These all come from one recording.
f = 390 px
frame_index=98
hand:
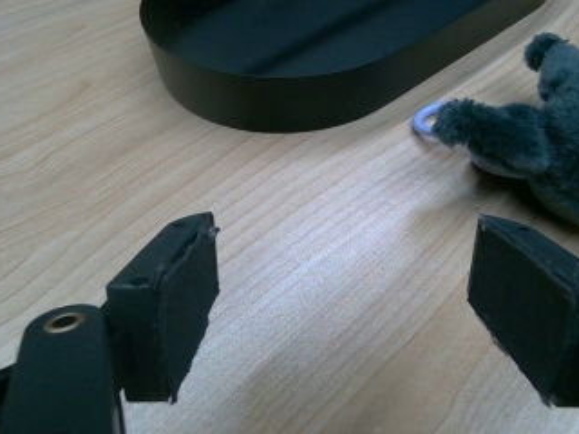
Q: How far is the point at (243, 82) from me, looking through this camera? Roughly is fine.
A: Somewhere near 17 cm.
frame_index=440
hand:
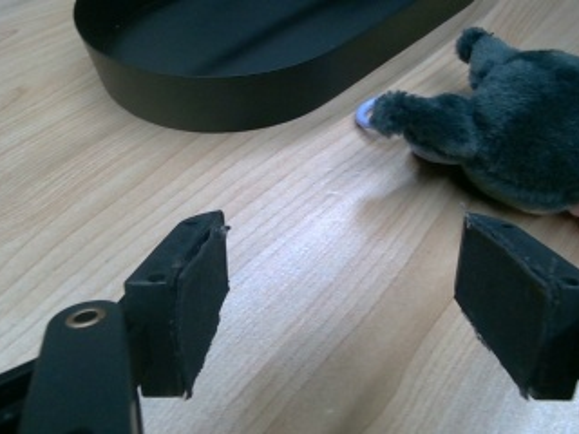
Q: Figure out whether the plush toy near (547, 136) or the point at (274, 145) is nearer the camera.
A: Should be the plush toy near (547, 136).
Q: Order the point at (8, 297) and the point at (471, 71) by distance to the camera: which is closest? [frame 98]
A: I'd say the point at (8, 297).
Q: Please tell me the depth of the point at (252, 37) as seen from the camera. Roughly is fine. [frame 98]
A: Its depth is about 23 cm.
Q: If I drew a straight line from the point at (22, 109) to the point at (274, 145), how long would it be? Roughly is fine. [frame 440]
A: 13 cm
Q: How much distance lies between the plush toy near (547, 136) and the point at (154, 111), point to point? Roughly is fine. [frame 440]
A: Close to 16 cm.
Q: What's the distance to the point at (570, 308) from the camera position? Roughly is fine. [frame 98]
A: Somewhere near 6 cm.
